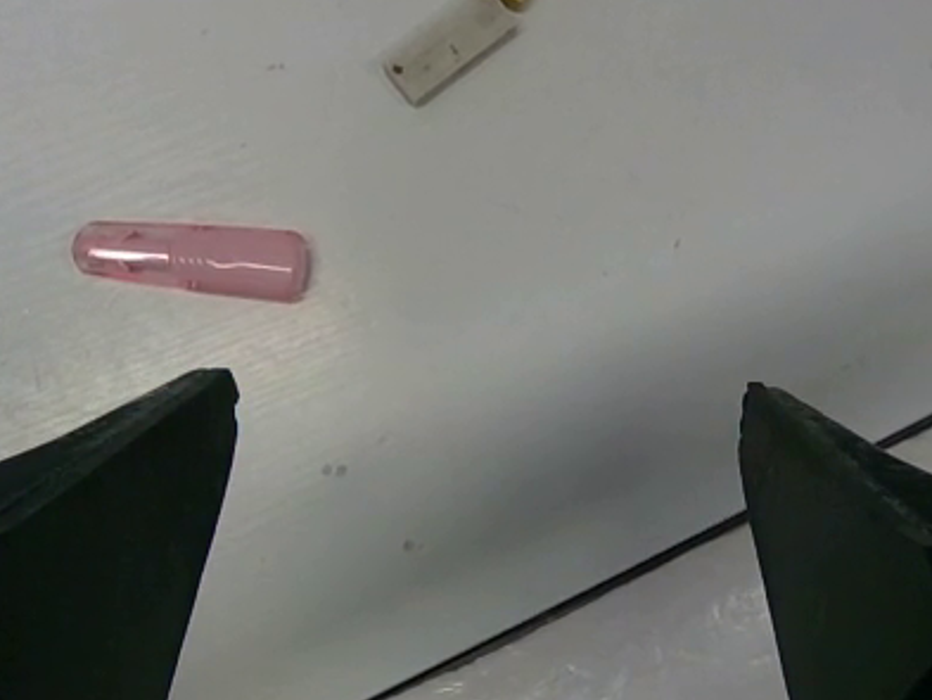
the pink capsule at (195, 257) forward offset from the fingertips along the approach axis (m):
0.15
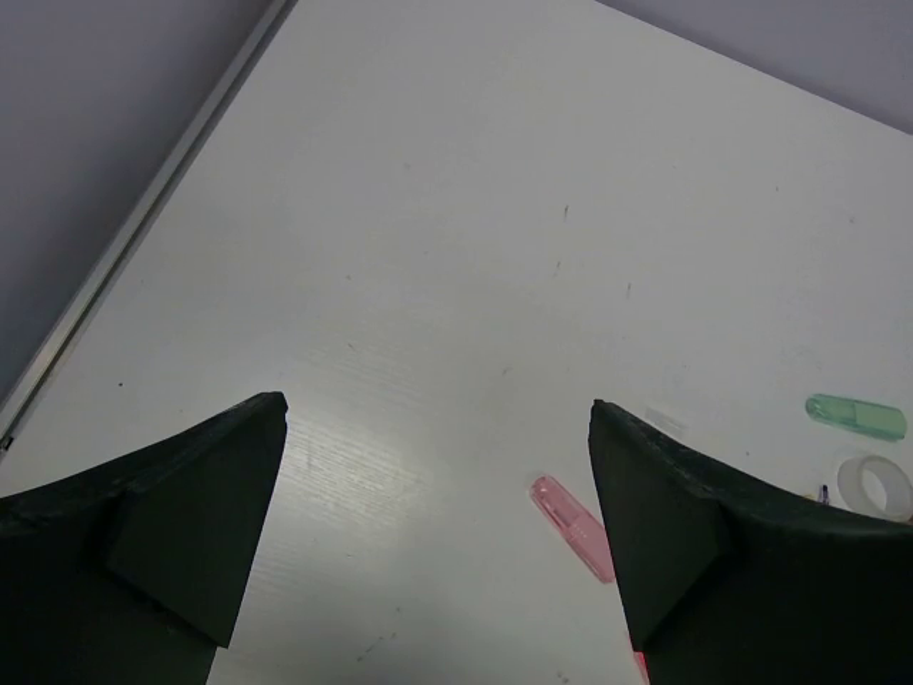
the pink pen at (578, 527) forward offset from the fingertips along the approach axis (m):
0.07
